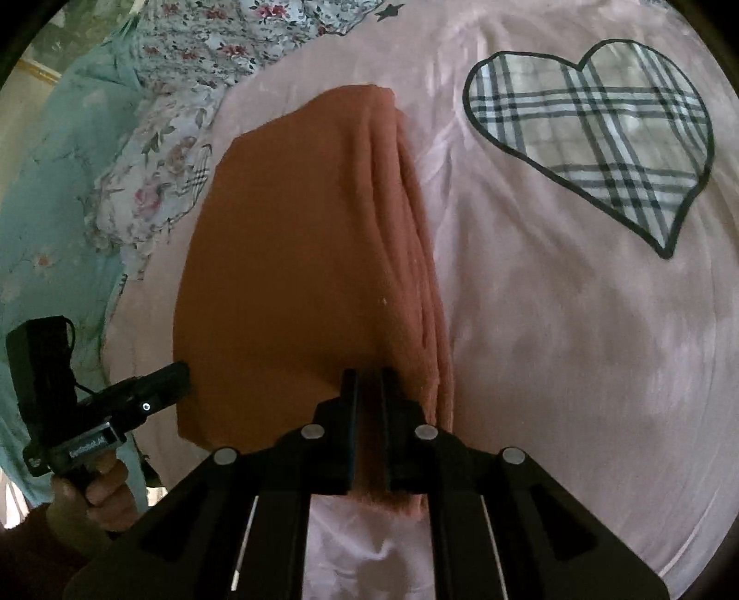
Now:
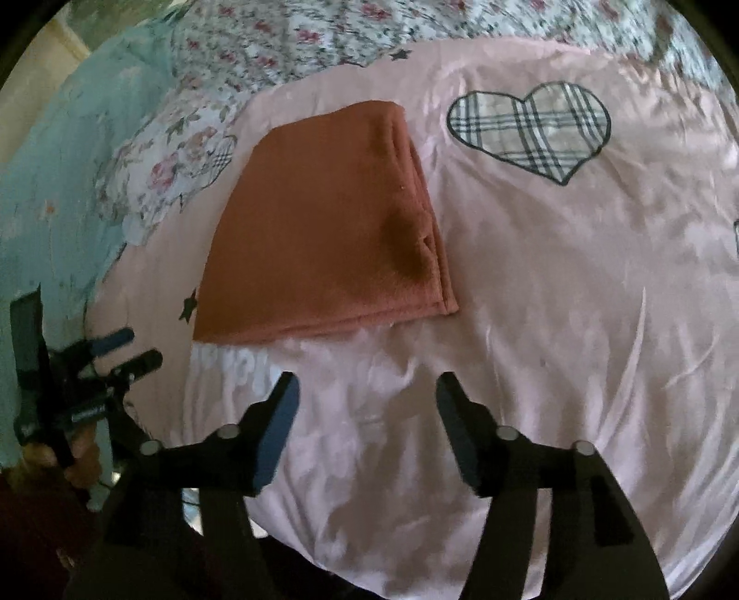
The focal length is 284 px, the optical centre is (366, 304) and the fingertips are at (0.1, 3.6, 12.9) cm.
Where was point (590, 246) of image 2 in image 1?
[684, 417]
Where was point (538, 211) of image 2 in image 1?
[622, 328]
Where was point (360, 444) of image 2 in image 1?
[337, 585]
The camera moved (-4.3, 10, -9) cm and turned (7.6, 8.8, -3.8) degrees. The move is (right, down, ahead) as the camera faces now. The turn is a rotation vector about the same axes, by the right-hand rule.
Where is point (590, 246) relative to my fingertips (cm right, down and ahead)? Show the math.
Match in image 1: (684, 417)
Lens distortion: too large to triangulate
Depth by eye ~ 15.1 cm
Right of the camera ~ 15.7 cm
Down from the camera ~ -4.1 cm
From the fingertips = (right, down, depth) - fingertips = (15.7, -4.1, 15.1) - (0.1, 3.6, 12.9) = (15.6, -7.7, 2.2) cm
Between the fingers? no
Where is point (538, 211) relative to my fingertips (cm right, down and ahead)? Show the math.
Match in image 1: (622, 328)
Lens distortion: too large to triangulate
Depth by eye ~ 18.3 cm
Right of the camera ~ 13.3 cm
Down from the camera ~ -7.2 cm
From the fingertips = (right, down, depth) - fingertips = (13.3, -7.2, 18.3) - (0.1, 3.6, 12.9) = (13.2, -10.8, 5.4) cm
Between the fingers? no
